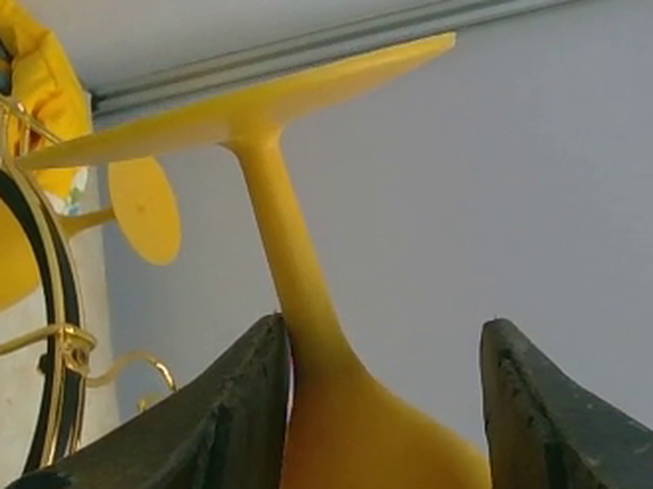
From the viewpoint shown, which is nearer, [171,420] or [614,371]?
[171,420]

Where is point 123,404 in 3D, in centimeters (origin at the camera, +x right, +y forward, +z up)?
(-22.2, 87.0, -17.6)

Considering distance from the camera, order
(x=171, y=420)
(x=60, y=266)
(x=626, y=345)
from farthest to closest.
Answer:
(x=626, y=345), (x=60, y=266), (x=171, y=420)

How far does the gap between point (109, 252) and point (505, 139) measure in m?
0.468

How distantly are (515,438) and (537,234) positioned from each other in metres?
0.732

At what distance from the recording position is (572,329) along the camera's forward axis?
787mm

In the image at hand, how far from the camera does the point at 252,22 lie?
860 millimetres

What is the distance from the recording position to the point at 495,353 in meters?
0.128

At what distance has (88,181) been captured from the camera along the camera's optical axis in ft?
2.917

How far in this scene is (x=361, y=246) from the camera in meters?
0.866

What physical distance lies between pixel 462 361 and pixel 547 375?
0.725m

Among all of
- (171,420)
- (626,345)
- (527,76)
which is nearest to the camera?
(171,420)

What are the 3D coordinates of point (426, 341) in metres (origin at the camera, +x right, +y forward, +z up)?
(0.109, 0.830, -0.104)

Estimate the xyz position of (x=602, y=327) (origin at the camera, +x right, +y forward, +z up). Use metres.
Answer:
(0.285, 0.779, -0.086)

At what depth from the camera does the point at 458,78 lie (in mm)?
861

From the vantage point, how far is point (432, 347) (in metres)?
0.828

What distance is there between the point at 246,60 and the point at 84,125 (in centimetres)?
25.1

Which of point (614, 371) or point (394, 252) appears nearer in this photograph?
point (614, 371)

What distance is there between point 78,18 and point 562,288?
571mm

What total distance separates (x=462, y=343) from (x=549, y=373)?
28.48 inches

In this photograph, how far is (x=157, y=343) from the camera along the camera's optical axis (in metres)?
0.921

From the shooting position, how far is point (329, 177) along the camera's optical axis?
0.887 meters

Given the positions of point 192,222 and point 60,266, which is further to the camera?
point 192,222
